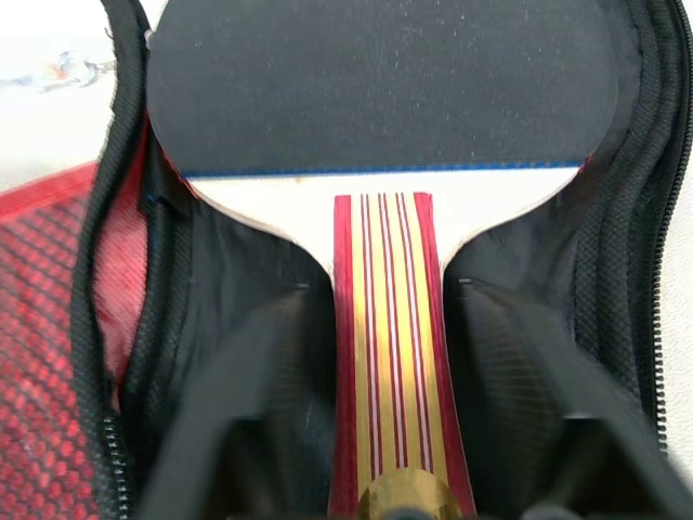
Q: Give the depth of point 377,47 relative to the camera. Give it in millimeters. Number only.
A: 123
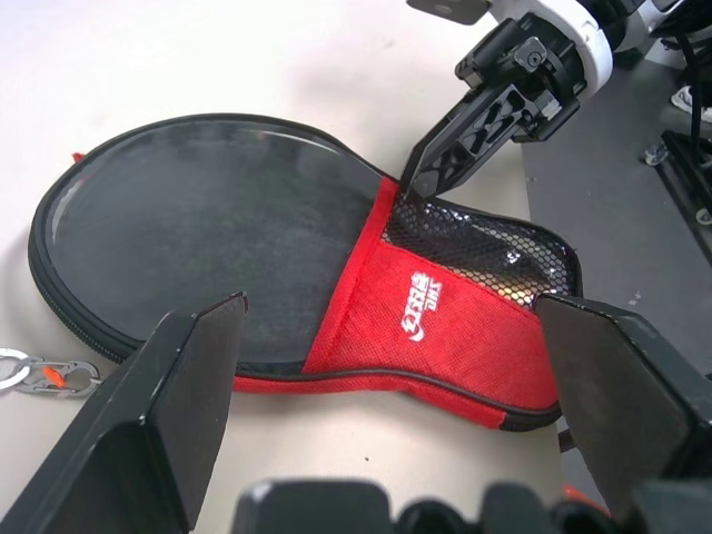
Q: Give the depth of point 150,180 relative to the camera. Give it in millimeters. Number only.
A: 231
